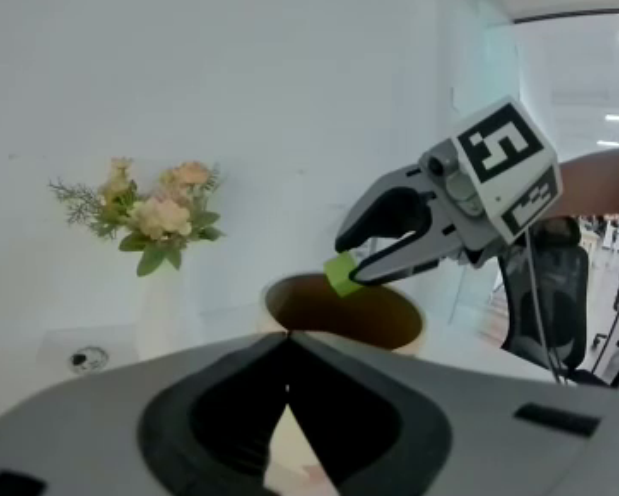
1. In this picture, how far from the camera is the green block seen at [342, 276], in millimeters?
~245 mm
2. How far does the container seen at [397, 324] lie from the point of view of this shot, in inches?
~12.3 in
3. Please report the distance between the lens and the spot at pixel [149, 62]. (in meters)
~0.316 m
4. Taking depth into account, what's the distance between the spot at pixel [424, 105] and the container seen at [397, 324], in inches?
~32.0 in
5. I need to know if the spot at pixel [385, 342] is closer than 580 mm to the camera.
yes
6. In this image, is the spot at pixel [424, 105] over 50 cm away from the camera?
yes
